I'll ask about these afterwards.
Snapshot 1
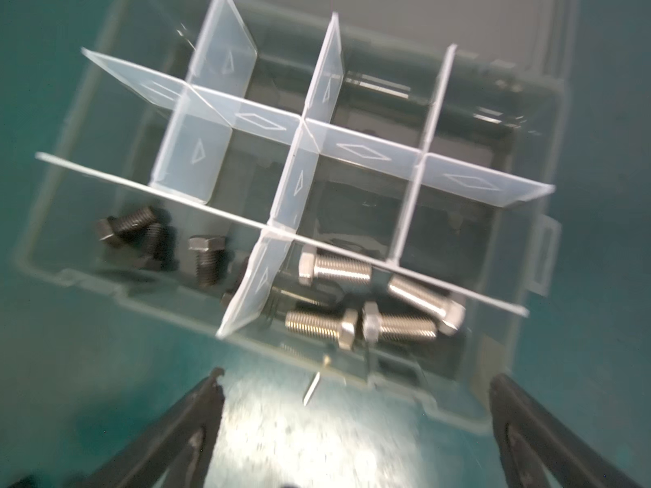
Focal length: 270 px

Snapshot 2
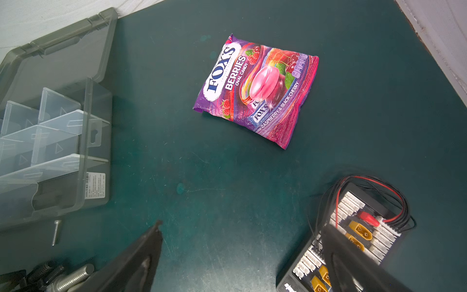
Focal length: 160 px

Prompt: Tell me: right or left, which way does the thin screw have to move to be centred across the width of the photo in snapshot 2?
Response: right

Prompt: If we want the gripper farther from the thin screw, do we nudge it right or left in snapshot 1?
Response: left

